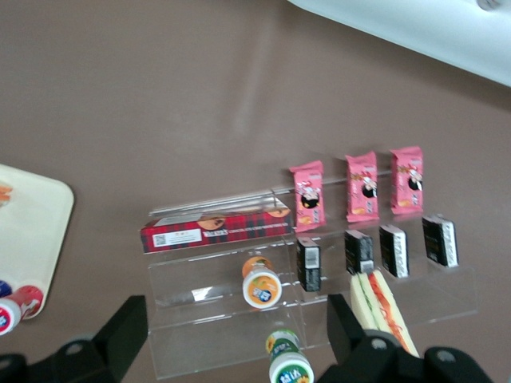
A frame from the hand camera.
How far must I push the gripper forward so the fingertips line up with the sandwich at (375, 309)?
Options: 262 millimeters | 122 millimeters
262 millimeters
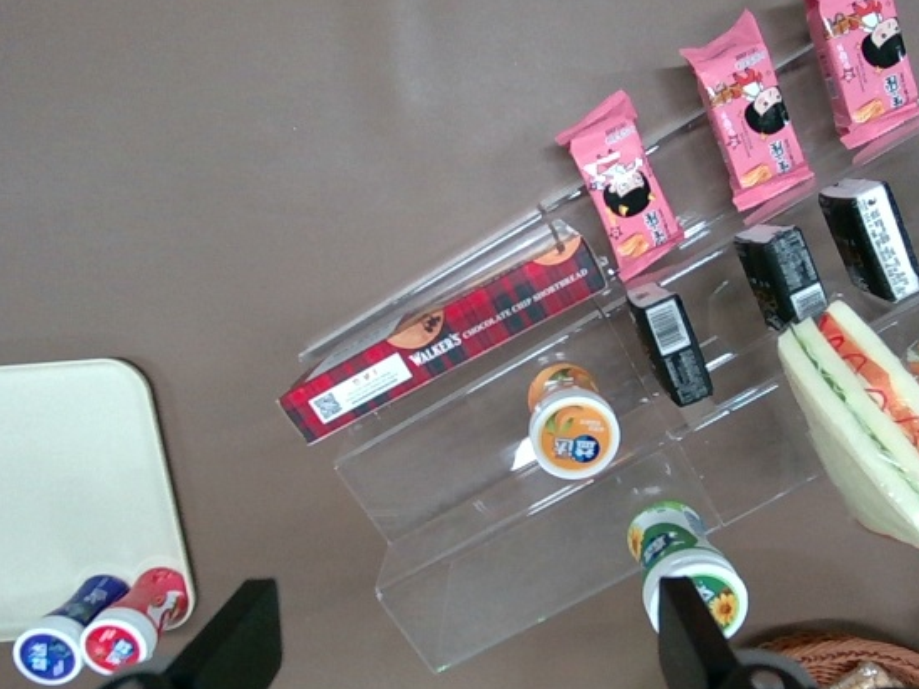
How far must I push the gripper forward so the fingertips line up with the sandwich at (913, 478)?
Options: 515 millimeters | 364 millimeters | 257 millimeters | 181 millimeters
181 millimeters
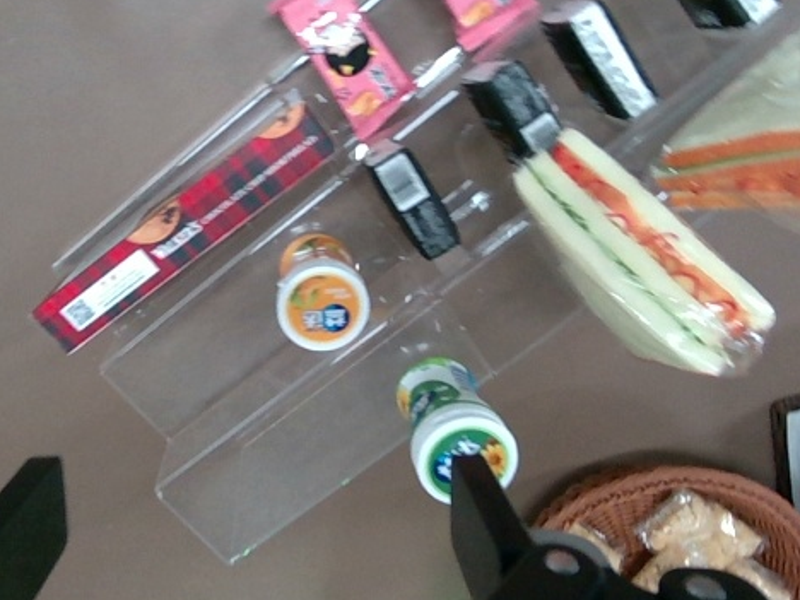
How far must I push the gripper forward so the fingertips line up with the sandwich at (676, 303)?
Options: 117 millimeters | 176 millimeters
176 millimeters
